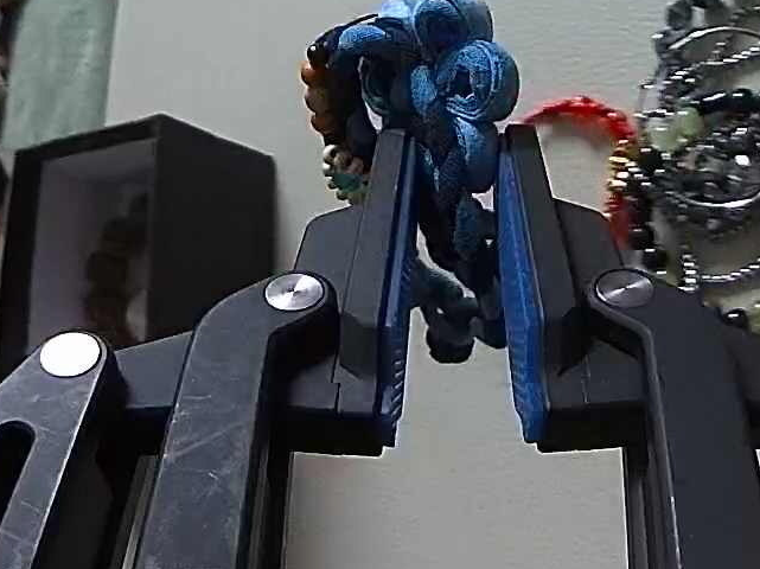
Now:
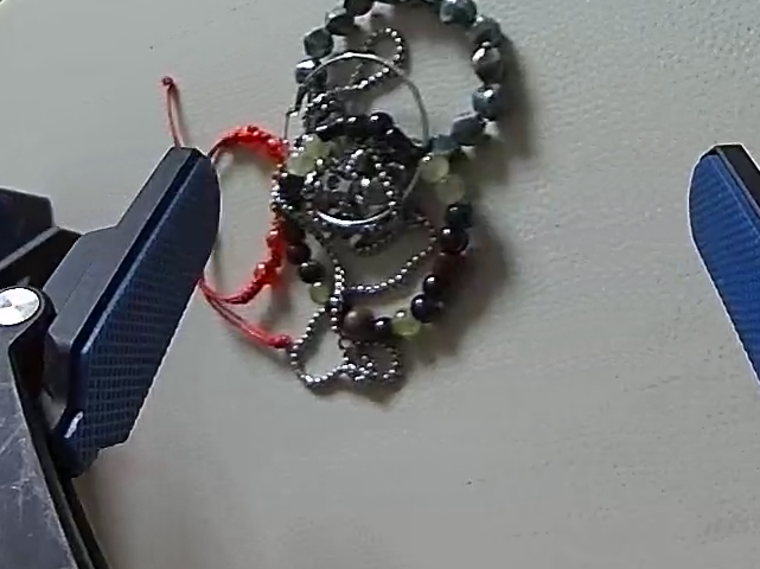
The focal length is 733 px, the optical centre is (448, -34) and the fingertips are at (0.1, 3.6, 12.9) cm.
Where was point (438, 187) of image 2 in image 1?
out of view
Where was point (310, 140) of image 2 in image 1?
[675, 114]
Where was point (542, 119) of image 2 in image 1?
out of view
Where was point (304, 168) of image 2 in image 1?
[665, 144]
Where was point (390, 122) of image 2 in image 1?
out of view
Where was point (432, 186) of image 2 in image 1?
out of view
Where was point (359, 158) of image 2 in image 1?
[740, 136]
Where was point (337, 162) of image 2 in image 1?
[708, 140]
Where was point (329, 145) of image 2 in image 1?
[705, 120]
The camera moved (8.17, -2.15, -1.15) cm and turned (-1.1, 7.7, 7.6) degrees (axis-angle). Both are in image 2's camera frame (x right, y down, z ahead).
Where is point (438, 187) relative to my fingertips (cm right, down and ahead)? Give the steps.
Match in image 1: out of view, so can't triangulate
Estimated depth ≈ 19.7 cm
Right of the camera ≈ -0.3 cm
Down from the camera ≈ 6.2 cm
From the fingertips = (right, down, depth) - fingertips = (-0.3, 6.2, 19.7) - (0.1, 3.6, 12.9) = (-0.4, 2.6, 6.8) cm
Would closing now pinch that exact spot? no
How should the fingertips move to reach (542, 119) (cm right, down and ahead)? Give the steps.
Match in image 1: out of view, so can't triangulate
Estimated depth ≈ 19.0 cm
Right of the camera = (x - centre x) * depth / focal length = (542 - 448) * 19.0 / 733 = 2.4 cm
Down from the camera = (y - centre y) * depth / focal length = (119 - (-34)) * 19.0 / 733 = 4.0 cm
From the fingertips = (right, down, depth) - fingertips = (2.4, 4.0, 19.0) - (0.1, 3.6, 12.9) = (2.3, 0.4, 6.1) cm
Would closing now pinch that exact spot? no
